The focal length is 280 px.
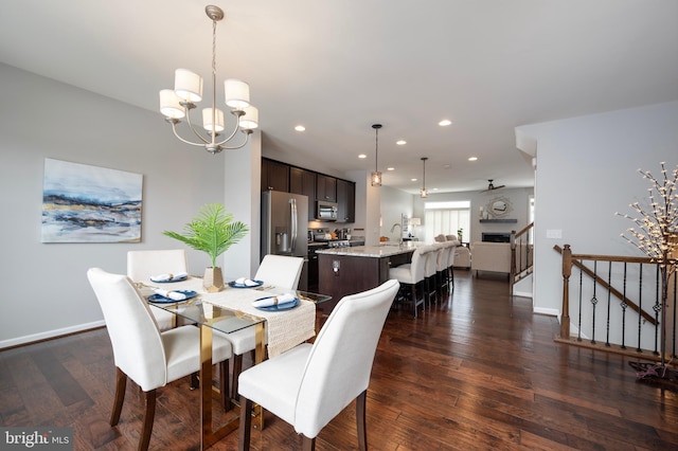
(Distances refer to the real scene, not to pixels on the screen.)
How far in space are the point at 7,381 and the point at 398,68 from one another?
13.2 feet

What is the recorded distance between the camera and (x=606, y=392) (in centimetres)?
210

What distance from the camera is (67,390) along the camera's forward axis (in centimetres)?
204

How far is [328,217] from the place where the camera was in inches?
257

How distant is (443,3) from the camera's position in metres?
1.83

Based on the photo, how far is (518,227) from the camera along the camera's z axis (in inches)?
388

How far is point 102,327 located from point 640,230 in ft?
21.4

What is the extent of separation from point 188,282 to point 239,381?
1260mm

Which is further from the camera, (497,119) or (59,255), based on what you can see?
(497,119)

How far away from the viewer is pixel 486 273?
25.3 feet

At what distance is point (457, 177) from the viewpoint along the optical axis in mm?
7871

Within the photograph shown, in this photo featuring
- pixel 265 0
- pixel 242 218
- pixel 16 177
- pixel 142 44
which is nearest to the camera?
pixel 265 0

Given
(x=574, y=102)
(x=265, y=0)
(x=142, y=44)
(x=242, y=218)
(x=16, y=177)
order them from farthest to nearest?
(x=242, y=218)
(x=574, y=102)
(x=16, y=177)
(x=142, y=44)
(x=265, y=0)

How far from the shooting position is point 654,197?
11.1 feet

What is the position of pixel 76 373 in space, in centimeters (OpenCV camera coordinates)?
(-211, 119, 227)

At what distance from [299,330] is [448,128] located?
3.69 m

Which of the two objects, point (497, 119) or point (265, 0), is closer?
point (265, 0)

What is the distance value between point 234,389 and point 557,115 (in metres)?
4.66

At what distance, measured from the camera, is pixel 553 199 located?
3836 mm

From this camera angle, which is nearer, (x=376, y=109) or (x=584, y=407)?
(x=584, y=407)

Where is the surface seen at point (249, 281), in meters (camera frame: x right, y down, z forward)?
(-0.70, 0.43, 2.21)

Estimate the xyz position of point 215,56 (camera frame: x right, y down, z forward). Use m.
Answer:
(-1.06, -1.46, 2.44)

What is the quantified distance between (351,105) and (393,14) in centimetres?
146
